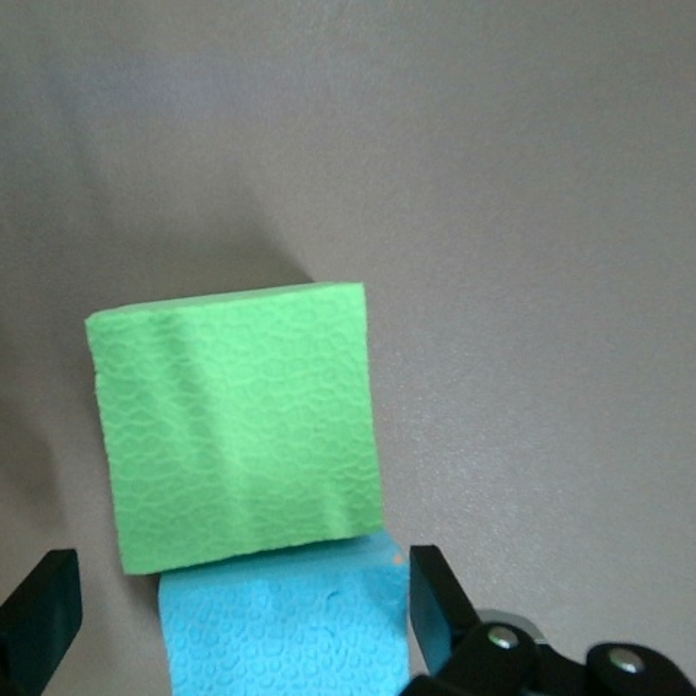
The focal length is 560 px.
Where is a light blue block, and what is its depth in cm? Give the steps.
Location: (306, 619)
Edge pixels: (161, 614), (405, 614)
Apparent size = 405 - 161 = 244 px
Real size ~ 5.8 cm
Depth = focal length * real size / apparent size = 560 * 5.8 / 244 = 13.3 cm
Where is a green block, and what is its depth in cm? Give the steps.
Location: (237, 413)
Edge pixels: (105, 444), (371, 404)
Apparent size = sqrt((371 - 105)**2 + (444 - 404)**2) = 269 px
Real size ~ 6.1 cm
Depth = focal length * real size / apparent size = 560 * 6.1 / 269 = 12.7 cm
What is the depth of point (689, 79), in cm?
18.4
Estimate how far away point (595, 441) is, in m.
0.198
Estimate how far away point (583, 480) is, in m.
0.199
